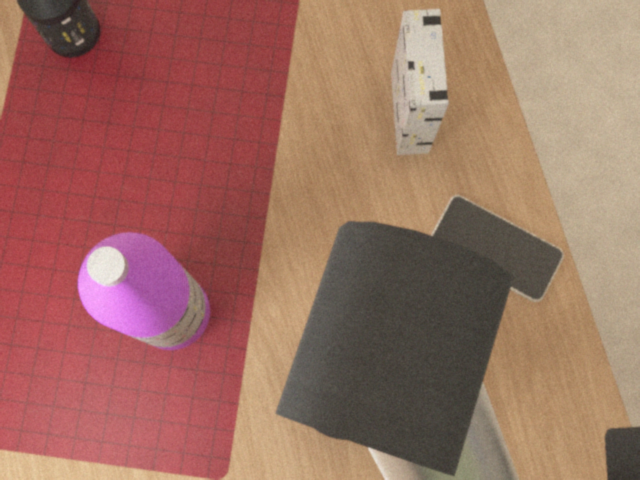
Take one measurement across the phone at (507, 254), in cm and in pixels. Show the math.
Real size ≈ 14.7 cm
Endpoints: (440, 219), (552, 278)
Size in the image = √((552 − 440)² + (278 − 219)²) = 127 px
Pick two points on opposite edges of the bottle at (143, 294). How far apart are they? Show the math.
Real size ≈ 8.0 cm
Endpoints: (111, 327), (176, 262)
Size in the image = √((176 − 111)² + (327 − 262)²) = 92 px
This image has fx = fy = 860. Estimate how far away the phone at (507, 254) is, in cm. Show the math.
Depth = focal length × real size / size in the image = 860 × 14.7 / 127 = 99.5 cm
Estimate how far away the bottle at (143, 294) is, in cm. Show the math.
Depth = focal length × real size / size in the image = 860 × 8.0 / 92 = 74.8 cm
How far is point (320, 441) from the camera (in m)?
0.966
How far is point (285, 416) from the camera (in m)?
0.411
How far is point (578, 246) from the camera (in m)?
1.720
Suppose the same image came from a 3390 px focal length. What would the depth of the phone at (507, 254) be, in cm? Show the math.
Depth = focal length × real size / size in the image = 3390 × 14.7 / 127 = 392.4 cm
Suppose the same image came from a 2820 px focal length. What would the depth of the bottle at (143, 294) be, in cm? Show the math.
Depth = focal length × real size / size in the image = 2820 × 8.0 / 92 = 245.2 cm
